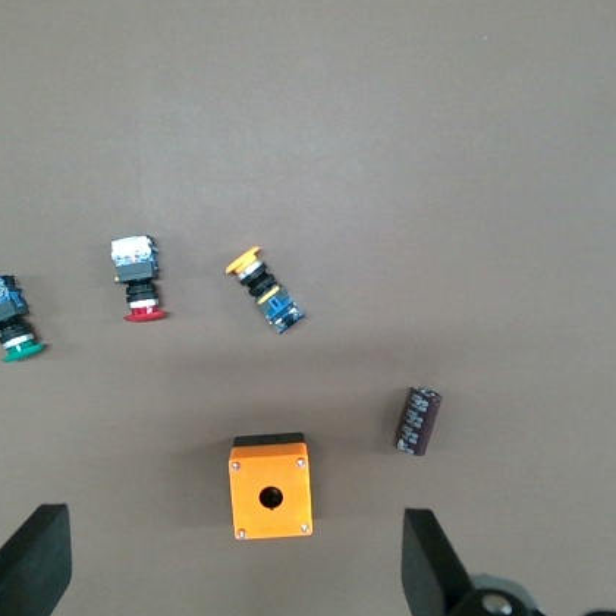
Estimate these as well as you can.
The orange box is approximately 7.2 centimeters in width.
